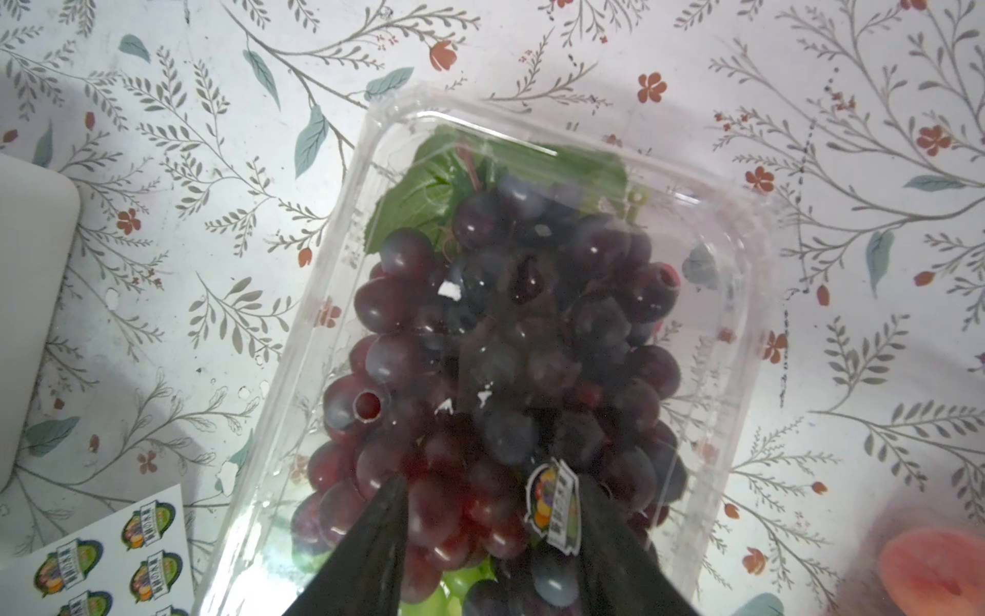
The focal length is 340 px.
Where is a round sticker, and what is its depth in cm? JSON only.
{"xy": [551, 504], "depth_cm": 10.4}
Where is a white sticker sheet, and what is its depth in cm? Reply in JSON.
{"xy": [106, 554], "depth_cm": 18.8}
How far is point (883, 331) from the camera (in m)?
0.178
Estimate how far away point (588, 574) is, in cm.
8.0
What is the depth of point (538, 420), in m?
0.104
